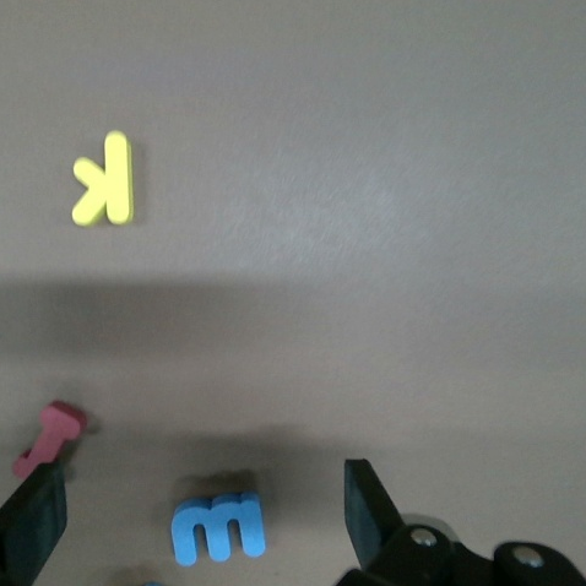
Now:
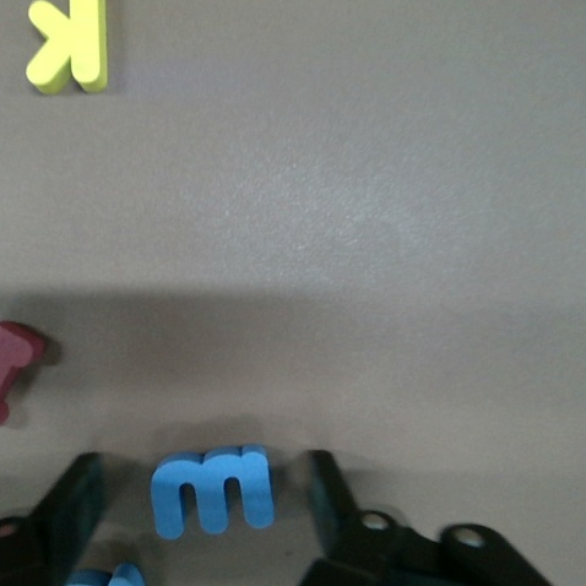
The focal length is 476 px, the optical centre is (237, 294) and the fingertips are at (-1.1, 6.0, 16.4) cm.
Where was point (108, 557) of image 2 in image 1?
[139, 579]
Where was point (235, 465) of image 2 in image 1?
[235, 510]
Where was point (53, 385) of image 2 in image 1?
[95, 449]
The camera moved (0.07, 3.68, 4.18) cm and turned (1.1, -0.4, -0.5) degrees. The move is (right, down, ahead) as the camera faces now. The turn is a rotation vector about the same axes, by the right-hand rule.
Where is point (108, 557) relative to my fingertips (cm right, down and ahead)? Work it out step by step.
Match in image 1: (139, 579)
Lens distortion: small, but the point shifts too little to triangulate reliably
Estimated depth ≈ 14.9 cm
Right of the camera = (x - centre x) * depth / focal length = (108 - 237) * 14.9 / 476 = -4.0 cm
Down from the camera = (y - centre y) * depth / focal length = (557 - 294) * 14.9 / 476 = 8.2 cm
Offset = (right, down, depth) - fingertips = (-4.0, 8.2, 14.9) - (-1.1, 6.0, 16.4) = (-2.9, 2.2, -1.5) cm
If I closed now, would that point be between the fingertips? no
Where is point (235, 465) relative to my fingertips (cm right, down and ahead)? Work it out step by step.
Match in image 1: (235, 510)
Lens distortion: small
Corrected for the turn = (235, 510) rotated by (-1.1, 0.4, 0.5) degrees = (236, 521)
Parallax in y = 521 - 465 = 56 px
Pixels from centre = 521 - 294 = 227 px
Depth = (focal length * move down - pixels from centre * move ahead) / parallax = (476 * 3.68 - 227 * 4.18) / 56 = (1751.68 - 948.86) / 56 = 802.82 / 56 = 14.3 cm
Right of the camera = (x - centre x) * depth / focal length = (235 - 237) * 14.3 / 476 = -0.1 cm
Down from the camera = (y - centre y) * depth / focal length = (465 - 294) * 14.3 / 476 = 5.1 cm
Offset = (right, down, depth) - fingertips = (-0.1, 5.1, 14.3) - (-1.1, 6.0, 16.4) = (1.0, -0.9, -2.1) cm
If I closed now, would that point be between the fingertips? maybe
